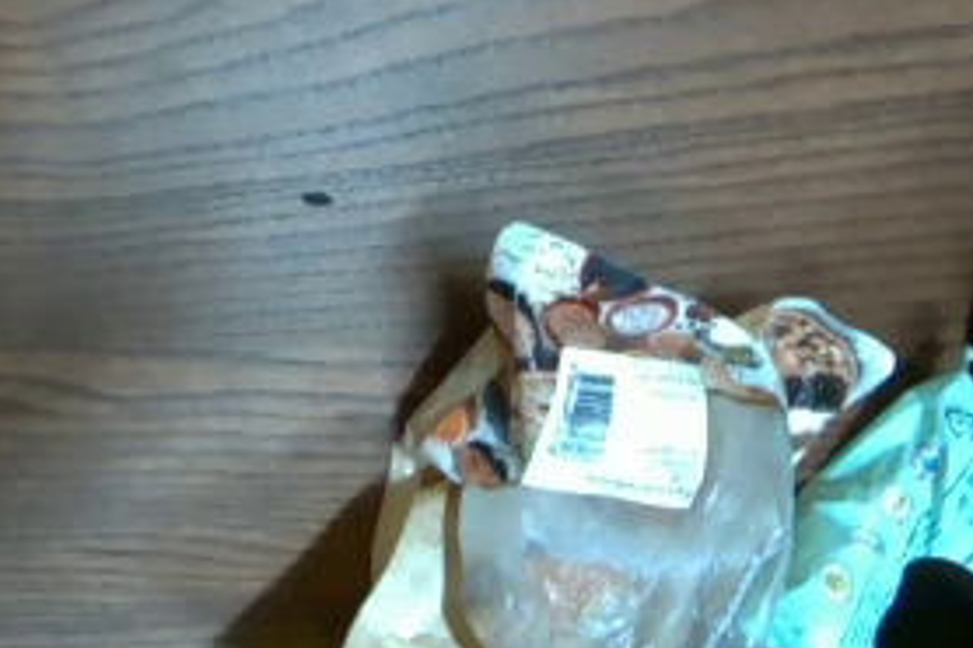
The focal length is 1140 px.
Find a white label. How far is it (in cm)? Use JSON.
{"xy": [624, 429], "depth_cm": 29.1}
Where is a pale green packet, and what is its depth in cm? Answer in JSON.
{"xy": [936, 488], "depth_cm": 34.8}
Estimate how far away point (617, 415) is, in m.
0.290
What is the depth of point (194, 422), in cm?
32.0
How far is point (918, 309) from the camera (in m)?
0.370
